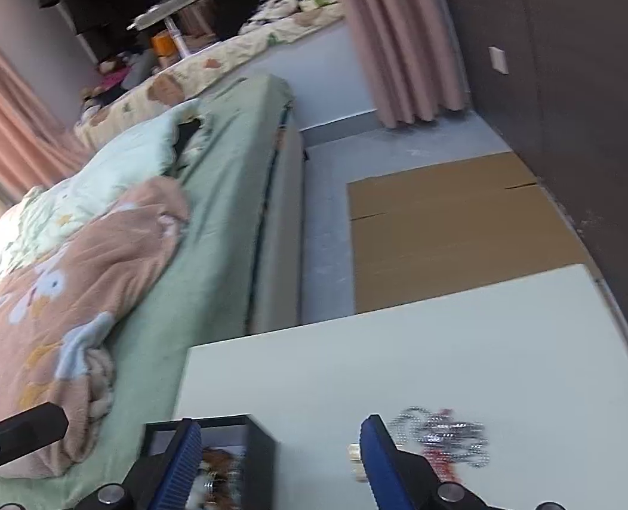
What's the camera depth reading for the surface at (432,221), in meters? 1.120 m.
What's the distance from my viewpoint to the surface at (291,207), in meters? 1.110 m.
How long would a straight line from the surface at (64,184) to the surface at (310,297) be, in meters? 0.967 m.
